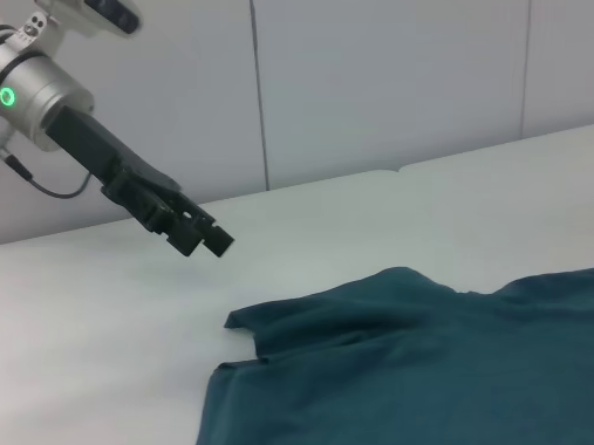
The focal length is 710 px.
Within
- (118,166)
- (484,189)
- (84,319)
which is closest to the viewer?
(118,166)

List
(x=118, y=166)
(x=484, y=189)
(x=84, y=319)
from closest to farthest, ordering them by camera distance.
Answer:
1. (x=118, y=166)
2. (x=84, y=319)
3. (x=484, y=189)

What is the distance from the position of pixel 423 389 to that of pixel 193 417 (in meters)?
0.165

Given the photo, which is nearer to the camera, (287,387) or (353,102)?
(287,387)

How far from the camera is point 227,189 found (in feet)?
3.051

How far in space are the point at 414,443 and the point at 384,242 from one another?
0.321 meters

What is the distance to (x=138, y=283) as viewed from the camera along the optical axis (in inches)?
28.21

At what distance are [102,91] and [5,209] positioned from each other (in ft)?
0.601

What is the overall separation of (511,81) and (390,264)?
446 mm

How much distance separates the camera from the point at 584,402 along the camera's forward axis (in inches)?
18.92

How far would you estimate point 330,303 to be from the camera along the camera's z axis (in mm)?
613

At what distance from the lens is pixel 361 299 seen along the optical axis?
24.76 inches

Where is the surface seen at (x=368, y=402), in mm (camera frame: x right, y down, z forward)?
(50, 127, 501)

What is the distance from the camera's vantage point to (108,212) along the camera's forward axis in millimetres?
887

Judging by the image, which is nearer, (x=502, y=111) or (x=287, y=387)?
(x=287, y=387)

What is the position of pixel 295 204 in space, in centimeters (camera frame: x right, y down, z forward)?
(-0.1, -2.3, 88.8)

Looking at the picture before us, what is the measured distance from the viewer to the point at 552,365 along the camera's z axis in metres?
0.524

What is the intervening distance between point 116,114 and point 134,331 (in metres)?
0.321

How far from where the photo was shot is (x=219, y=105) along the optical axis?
2.889ft

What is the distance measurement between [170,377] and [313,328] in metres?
0.123

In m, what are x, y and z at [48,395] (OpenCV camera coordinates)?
(-0.193, 0.134, 0.547)

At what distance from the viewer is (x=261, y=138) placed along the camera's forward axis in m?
0.918

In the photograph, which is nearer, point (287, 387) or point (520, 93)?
point (287, 387)
